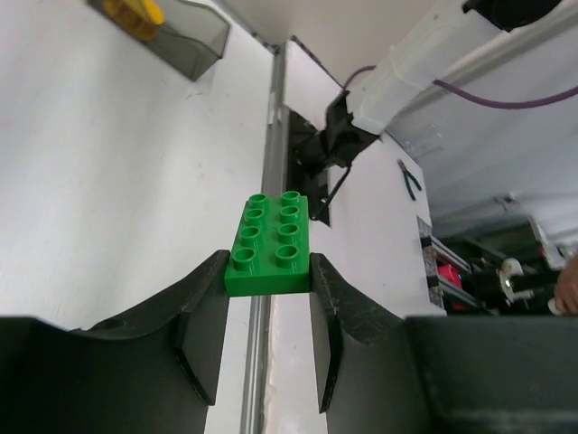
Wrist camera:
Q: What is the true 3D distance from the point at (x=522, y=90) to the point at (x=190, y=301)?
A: 99.5 cm
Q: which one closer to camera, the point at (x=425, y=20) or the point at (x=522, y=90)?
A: the point at (x=425, y=20)
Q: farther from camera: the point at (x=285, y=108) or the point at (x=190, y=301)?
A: the point at (x=285, y=108)
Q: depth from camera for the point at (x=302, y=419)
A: 44.1 cm
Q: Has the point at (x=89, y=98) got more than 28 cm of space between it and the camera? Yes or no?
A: yes
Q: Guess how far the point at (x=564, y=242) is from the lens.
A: 233.6 cm
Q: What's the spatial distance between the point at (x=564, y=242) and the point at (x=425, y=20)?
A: 261.3 cm
